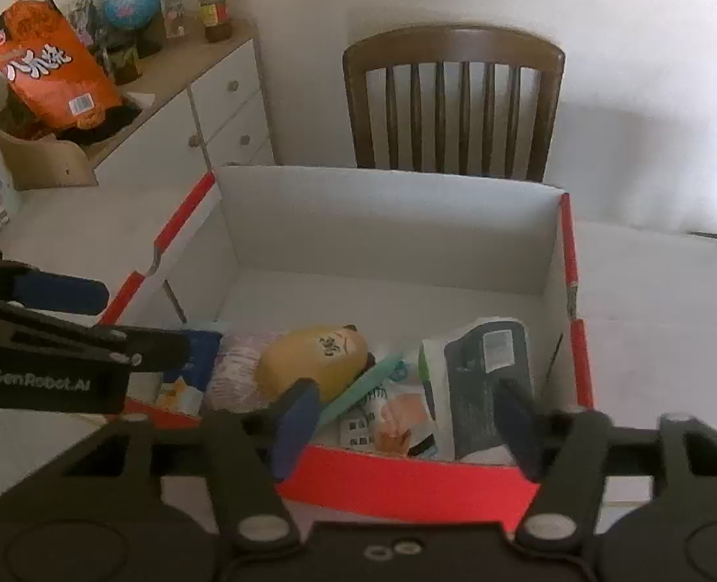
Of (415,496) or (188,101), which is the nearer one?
(415,496)

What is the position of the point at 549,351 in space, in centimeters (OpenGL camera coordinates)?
(12.5, -4.0, -30.0)

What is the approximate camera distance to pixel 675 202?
1.04 m

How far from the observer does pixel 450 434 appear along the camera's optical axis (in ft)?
0.90

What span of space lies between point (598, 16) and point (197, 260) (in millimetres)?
920

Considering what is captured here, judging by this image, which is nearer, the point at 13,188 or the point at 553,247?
the point at 553,247

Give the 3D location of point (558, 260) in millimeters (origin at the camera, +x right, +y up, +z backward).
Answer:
(136, 21, -311)

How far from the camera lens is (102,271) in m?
0.47

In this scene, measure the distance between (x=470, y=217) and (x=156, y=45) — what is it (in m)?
1.01

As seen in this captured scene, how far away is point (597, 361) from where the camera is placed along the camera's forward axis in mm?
335

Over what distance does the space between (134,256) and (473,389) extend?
0.38m

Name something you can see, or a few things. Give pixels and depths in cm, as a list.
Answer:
- orange snack bag (48, 64): 51.1 cm
- thin green stick (360, 391): 30.3 cm
- white sideboard (216, 105): 90.1 cm

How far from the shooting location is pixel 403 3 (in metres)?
0.89

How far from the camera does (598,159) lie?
1032 mm

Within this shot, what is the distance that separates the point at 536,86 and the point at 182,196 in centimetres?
75.0

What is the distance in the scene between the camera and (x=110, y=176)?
0.64 meters

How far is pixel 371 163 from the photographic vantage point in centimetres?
105.2

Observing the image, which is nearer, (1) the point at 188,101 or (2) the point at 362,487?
(2) the point at 362,487
